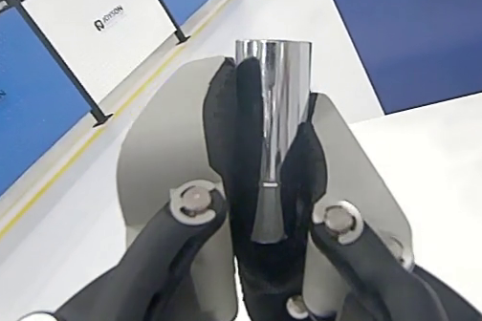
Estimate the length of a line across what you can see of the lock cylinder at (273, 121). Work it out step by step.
Actual size: about 4.9 cm
Opposite edges: (273, 40), (273, 243)
Apparent size = 243 - 40 = 203 px
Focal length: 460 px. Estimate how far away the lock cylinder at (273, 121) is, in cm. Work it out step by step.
Distance = focal length * actual size / apparent size = 460 * 4.9 / 203 = 11.1 cm
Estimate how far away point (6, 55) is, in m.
3.12
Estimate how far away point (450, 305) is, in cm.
7.9
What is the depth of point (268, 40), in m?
0.11
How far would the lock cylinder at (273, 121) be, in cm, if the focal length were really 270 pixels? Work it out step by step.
Distance = focal length * actual size / apparent size = 270 * 4.9 / 203 = 6.5 cm
